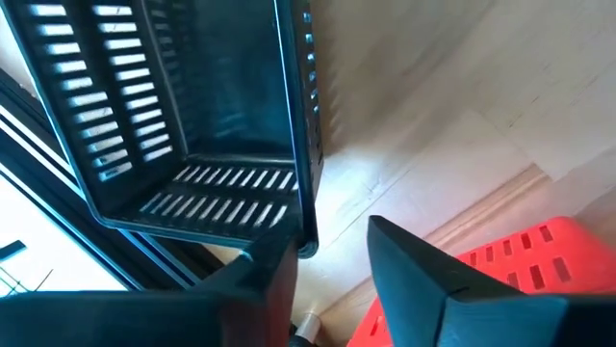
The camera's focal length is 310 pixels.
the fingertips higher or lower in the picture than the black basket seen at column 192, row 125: lower
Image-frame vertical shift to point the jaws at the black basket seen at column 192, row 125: up
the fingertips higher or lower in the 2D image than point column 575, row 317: higher
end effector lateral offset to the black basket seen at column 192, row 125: left by 7 centimeters
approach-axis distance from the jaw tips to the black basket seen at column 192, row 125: 7 centimeters
